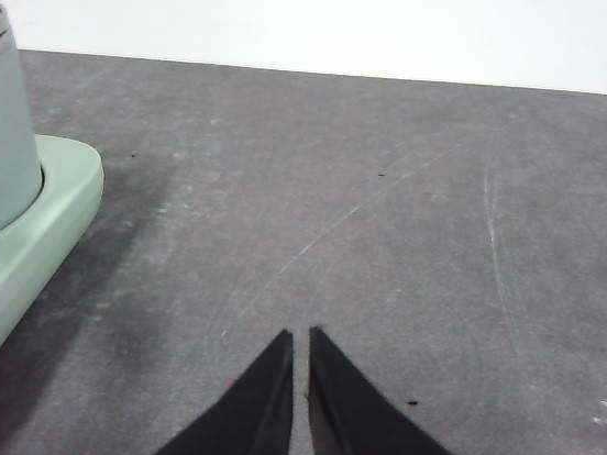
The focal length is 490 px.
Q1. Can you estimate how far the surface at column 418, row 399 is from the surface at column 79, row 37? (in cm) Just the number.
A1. 66.6

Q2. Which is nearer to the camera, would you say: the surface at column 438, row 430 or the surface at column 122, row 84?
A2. surface at column 438, row 430

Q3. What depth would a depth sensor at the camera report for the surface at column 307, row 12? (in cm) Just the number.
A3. 64.9

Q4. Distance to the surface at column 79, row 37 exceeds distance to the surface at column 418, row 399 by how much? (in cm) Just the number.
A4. 43.2

